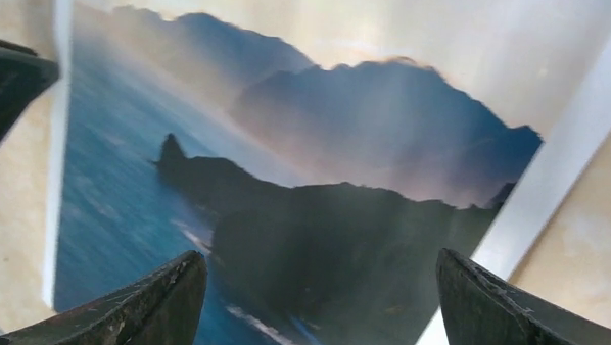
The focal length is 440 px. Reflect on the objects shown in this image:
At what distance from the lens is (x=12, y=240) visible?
404 mm

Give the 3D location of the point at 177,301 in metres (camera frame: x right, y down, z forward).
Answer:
(-0.035, 0.035, 0.120)

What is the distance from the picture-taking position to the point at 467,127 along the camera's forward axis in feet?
0.55

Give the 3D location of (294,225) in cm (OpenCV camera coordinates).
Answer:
(-0.5, 2.7, 22.6)

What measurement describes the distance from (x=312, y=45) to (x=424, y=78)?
5.3 cm

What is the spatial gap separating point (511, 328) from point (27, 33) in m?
0.34

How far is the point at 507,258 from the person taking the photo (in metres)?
0.17

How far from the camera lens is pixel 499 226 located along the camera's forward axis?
0.560 ft

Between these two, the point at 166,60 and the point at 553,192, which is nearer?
the point at 553,192

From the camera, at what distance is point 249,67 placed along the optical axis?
21.7 centimetres

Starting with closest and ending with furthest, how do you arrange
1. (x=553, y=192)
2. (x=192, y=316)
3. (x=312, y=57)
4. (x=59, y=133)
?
(x=192, y=316) → (x=553, y=192) → (x=312, y=57) → (x=59, y=133)

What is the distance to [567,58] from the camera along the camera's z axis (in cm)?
14.6

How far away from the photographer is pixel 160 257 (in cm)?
29.1

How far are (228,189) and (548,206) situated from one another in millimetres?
158

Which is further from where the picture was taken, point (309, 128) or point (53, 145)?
point (53, 145)

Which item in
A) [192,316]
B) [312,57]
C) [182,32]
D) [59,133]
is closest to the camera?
[192,316]

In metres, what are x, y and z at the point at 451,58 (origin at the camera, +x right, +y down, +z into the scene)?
(0.055, -0.043, 0.167)

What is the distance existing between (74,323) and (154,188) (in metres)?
0.20

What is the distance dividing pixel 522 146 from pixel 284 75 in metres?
0.11

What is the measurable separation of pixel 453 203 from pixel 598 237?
5.4cm

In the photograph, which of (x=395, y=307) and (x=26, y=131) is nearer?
(x=395, y=307)

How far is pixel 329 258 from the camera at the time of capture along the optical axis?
219 millimetres

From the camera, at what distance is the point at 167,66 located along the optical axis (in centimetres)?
24.7
